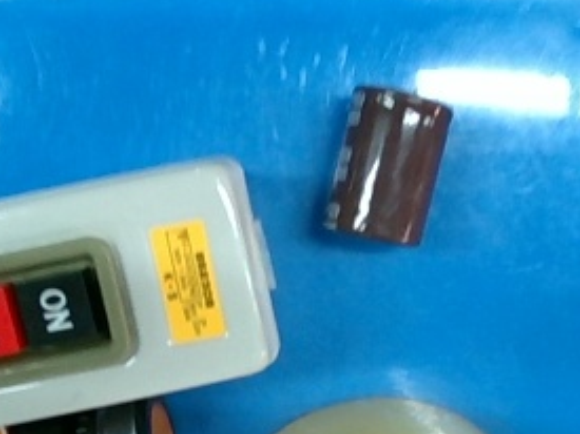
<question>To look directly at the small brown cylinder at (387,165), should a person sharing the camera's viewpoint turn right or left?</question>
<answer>Right.</answer>
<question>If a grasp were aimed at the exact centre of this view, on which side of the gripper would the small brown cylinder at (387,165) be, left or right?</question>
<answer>Right.</answer>
